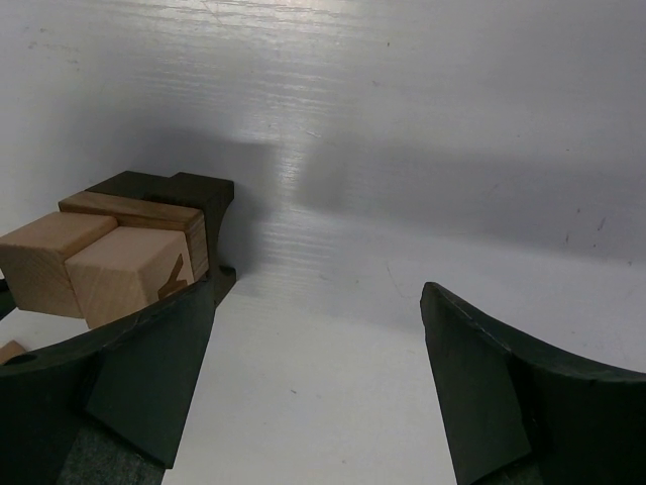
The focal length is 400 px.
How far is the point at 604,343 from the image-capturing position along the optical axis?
18.6 cm

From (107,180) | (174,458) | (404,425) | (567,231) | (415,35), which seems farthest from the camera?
(404,425)

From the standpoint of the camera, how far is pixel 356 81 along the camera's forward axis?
0.157m

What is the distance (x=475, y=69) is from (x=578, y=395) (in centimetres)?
12.8

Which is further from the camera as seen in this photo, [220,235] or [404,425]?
[404,425]

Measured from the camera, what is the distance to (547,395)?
2.41 inches

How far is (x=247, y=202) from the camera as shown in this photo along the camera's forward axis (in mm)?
193

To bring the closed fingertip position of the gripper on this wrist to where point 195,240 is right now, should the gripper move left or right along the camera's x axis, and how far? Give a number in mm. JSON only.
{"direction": "left", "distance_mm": 50}

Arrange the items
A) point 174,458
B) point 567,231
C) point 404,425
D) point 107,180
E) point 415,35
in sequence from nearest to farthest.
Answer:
point 174,458 < point 415,35 < point 567,231 < point 107,180 < point 404,425

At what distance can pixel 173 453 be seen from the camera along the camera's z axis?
0.372ft

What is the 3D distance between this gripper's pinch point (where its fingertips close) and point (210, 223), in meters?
0.059

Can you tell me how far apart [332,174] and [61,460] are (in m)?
0.136

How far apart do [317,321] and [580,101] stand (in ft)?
0.513

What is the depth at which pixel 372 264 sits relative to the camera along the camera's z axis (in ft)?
0.637

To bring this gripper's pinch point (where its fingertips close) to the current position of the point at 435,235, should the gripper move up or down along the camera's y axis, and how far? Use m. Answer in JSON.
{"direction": "up", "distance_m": 0.020}

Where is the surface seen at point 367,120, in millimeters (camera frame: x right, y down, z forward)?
(15, -49, 163)

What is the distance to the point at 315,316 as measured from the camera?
0.217m

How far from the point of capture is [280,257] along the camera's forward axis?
0.204 m

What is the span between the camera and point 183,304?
0.120 m

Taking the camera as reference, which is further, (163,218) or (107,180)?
(107,180)

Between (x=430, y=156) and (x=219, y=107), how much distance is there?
0.308 feet

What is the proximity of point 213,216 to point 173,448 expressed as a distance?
9.3cm

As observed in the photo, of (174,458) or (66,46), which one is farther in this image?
(66,46)

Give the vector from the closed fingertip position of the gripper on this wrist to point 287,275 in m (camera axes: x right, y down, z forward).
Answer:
(-0.018, 0.000, 0.059)

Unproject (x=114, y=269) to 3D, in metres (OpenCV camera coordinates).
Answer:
(-0.072, 0.010, 0.131)

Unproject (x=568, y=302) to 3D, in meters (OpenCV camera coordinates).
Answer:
(0.109, 0.029, 0.181)

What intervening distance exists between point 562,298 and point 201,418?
0.246 metres
